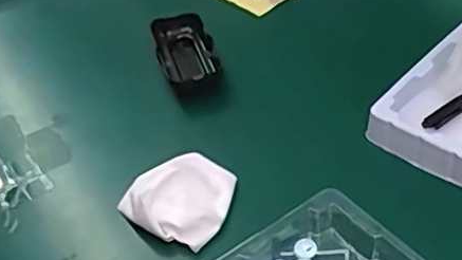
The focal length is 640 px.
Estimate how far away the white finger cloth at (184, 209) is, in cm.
49.3
